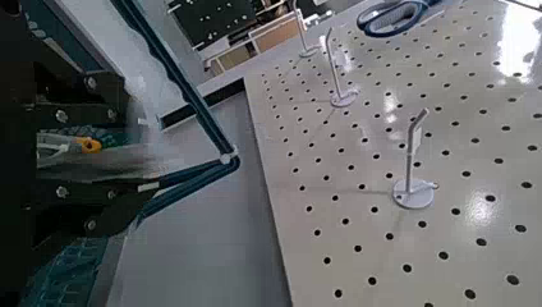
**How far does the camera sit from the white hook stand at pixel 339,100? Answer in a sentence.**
Relative to the camera, the white hook stand at pixel 339,100 sits at a depth of 38.2 cm.

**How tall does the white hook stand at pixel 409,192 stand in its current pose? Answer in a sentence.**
In this pose, the height of the white hook stand at pixel 409,192 is 8.4 cm.

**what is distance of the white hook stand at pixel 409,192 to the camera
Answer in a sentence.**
By my estimate, the white hook stand at pixel 409,192 is 25.5 cm from the camera.

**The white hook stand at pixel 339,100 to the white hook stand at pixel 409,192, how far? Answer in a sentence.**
A straight line from the white hook stand at pixel 339,100 to the white hook stand at pixel 409,192 would be 17.2 cm long.

